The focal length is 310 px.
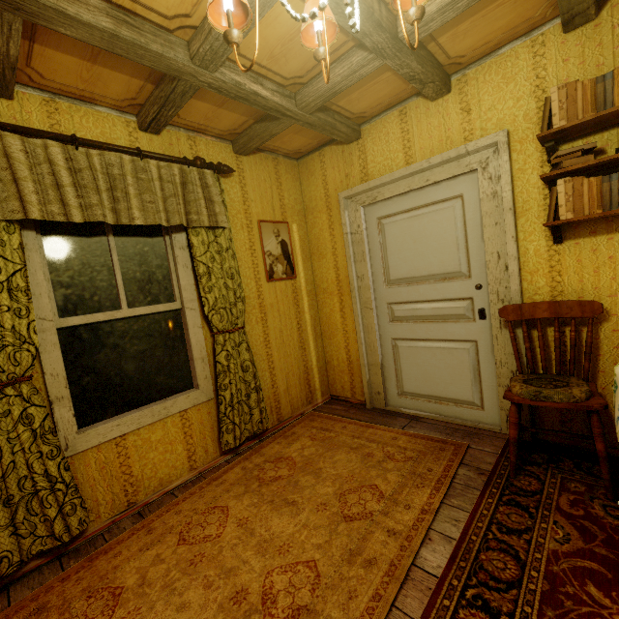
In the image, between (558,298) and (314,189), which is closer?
(558,298)

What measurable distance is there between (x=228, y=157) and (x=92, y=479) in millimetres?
2820

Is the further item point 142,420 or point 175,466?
point 175,466

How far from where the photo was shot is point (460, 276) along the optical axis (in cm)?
268

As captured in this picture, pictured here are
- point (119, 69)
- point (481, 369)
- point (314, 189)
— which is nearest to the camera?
point (119, 69)

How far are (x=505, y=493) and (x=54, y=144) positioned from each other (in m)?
3.49

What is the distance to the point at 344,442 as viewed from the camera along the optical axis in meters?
2.77

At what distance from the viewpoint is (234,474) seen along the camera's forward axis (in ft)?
8.29

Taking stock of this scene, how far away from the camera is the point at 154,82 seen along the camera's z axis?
6.73 ft

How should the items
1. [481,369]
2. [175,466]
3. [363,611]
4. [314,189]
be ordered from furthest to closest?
[314,189], [481,369], [175,466], [363,611]

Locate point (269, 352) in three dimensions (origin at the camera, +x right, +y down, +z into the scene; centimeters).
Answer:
(-42, 45, 321)

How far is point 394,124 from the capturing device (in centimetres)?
279

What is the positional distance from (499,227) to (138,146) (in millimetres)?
2837

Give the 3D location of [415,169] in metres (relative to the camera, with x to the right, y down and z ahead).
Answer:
(0.92, -1.21, 2.68)

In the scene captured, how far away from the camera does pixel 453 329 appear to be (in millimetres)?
2777

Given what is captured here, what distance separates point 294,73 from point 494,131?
4.99 feet

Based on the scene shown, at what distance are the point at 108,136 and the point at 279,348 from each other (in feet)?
7.46

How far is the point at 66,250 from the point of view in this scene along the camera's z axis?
2.10 meters

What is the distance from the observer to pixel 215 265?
267 cm

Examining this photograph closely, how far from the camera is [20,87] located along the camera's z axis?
1900 millimetres

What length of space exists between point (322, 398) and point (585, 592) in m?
2.66

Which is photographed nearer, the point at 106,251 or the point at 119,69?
the point at 119,69

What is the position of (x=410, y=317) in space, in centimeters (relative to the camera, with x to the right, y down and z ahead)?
(99, 8, 304)
